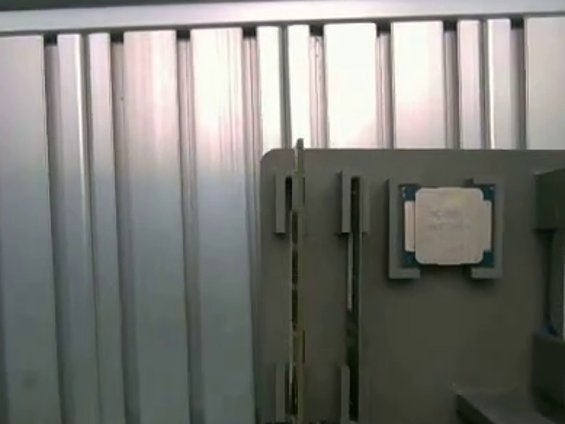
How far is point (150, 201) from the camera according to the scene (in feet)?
1.124

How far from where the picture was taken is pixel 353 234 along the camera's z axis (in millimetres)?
320

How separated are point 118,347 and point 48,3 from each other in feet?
0.696

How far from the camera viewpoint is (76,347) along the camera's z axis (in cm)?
33.6

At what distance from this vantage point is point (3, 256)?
0.339 m

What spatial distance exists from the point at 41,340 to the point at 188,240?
0.353 feet

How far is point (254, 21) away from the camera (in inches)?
13.80

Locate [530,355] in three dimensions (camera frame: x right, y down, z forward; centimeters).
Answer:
(14.6, 8.4, 33.1)

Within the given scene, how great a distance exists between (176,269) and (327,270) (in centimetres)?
9.0

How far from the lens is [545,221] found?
1.068 ft

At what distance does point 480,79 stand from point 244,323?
202 mm

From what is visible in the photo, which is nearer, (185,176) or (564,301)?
(564,301)

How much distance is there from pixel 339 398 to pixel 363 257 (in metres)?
0.083

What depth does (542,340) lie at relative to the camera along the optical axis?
1.057 ft

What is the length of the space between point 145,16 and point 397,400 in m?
0.272

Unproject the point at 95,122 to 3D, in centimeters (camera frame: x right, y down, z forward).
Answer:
(-11.2, -5.3, 34.5)

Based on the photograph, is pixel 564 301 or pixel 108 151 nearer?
pixel 564 301

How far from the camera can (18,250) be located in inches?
13.35

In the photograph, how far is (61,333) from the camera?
0.336 meters

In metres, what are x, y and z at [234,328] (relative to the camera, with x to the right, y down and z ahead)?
(-0.029, 0.070, 0.337)
